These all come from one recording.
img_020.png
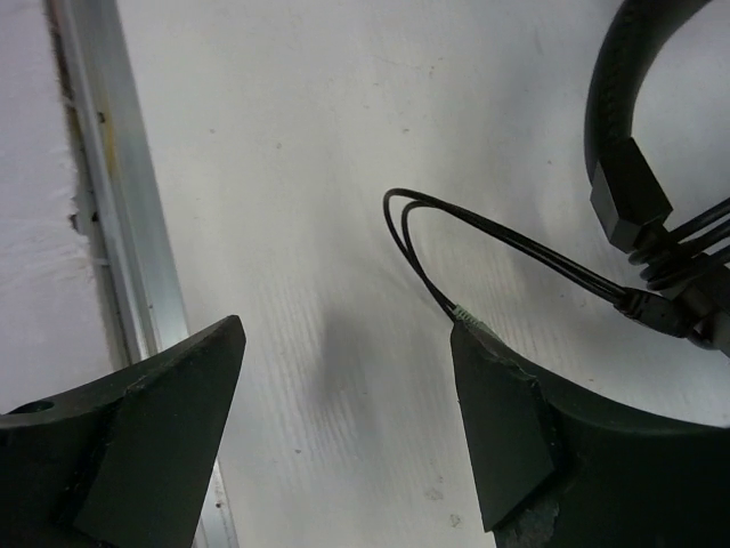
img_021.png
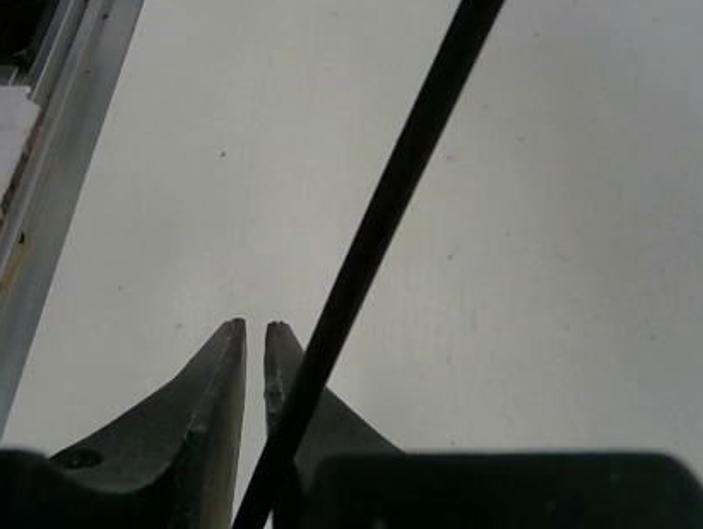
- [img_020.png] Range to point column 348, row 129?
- Somewhere near 229 millimetres.
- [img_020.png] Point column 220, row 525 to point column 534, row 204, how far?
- Around 223 millimetres.
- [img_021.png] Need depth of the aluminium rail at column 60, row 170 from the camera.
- The aluminium rail at column 60, row 170 sits about 370 millimetres away.
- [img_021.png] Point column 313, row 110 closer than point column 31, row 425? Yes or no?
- No.
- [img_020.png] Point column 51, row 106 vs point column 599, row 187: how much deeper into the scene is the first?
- I'd say 110 millimetres.
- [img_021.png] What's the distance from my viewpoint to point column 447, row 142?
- Looks like 390 millimetres.
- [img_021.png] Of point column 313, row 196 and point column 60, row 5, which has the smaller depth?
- Pretty sure it's point column 313, row 196.
